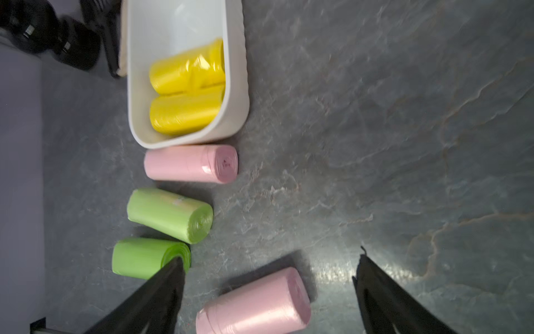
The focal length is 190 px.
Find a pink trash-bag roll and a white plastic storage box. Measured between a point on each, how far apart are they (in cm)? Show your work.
Pink trash-bag roll: at (193, 162), depth ≈ 22.4 cm
White plastic storage box: at (169, 26), depth ≈ 31.3 cm
Gap in the image plane ≈ 22.7 cm
Depth gap = 31.3 − 22.4 = 8.9 cm
Straight-line distance = √(gap in the image plane² + depth gap²) = √(22.7² + 8.9²) = 24.4 cm
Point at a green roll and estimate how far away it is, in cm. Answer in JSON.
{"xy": [180, 216], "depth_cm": 23.3}
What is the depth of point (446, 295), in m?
0.164
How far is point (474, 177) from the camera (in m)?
0.163
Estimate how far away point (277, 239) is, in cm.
22.6
